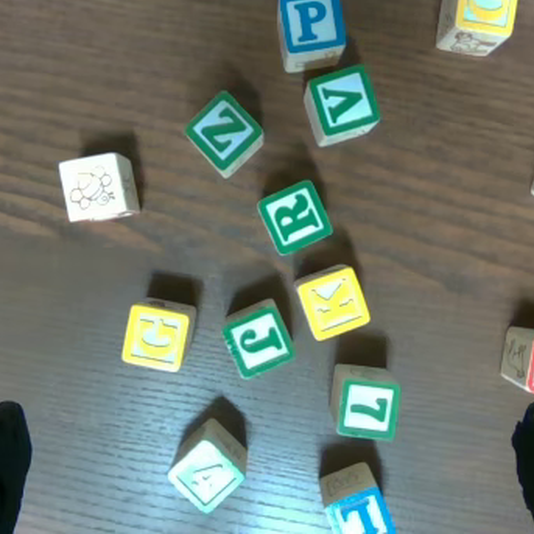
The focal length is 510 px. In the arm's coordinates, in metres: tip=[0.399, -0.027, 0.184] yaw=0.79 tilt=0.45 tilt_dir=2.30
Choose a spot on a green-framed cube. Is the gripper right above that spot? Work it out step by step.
Green-framed cube: at (224, 131)
Where the gripper would land: (256, 319)
Error right in the picture: about -0.017 m
Error up in the picture: about 0.093 m
Picture right, in the arm's axes = (cos(yaw), sin(yaw)) = (cos(0.79), sin(0.79)) = (0.704, 0.710)
Picture up, in the arm's axes = (-sin(yaw), cos(yaw)) = (-0.710, 0.704)
Move = error right * picture right + error up * picture up = -0.017 * (0.704, 0.710) + 0.093 * (-0.710, 0.704) = (-0.078, 0.053) m
Target = tip + move = (0.399, -0.027) + (-0.078, 0.053) = (0.321, 0.026) m
Distance to move = sqrt((-0.078)^2 + 0.053^2) = 0.094 m
Lined up (within 0.02 m)? 0.094 >= 0.02, so no
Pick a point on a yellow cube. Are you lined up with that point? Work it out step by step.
Yellow cube: at (329, 290)
Where the gripper would land: (256, 319)
Error right in the picture: about 0.036 m
Error up in the picture: about 0.015 m
Picture right, in the arm's axes = (cos(yaw), sin(yaw)) = (cos(0.79), sin(0.79)) = (0.704, 0.710)
Picture up, in the arm's axes = (-sin(yaw), cos(yaw)) = (-0.710, 0.704)
Move = error right * picture right + error up * picture up = 0.036 * (0.704, 0.710) + 0.015 * (-0.710, 0.704) = (0.015, 0.036) m
Target = tip + move = (0.399, -0.027) + (0.015, 0.036) = (0.414, 0.009) m
Distance to move = sqrt(0.015^2 + 0.036^2) = 0.039 m
Lined up (within 0.02 m)? 0.039 >= 0.02, so no
